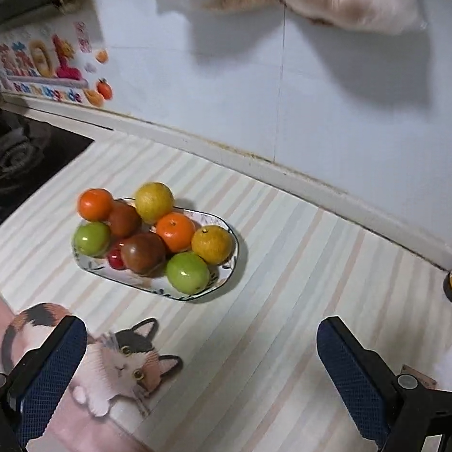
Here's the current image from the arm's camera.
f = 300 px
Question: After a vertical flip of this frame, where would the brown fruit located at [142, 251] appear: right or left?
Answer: left

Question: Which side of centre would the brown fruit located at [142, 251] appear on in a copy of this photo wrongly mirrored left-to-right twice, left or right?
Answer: left

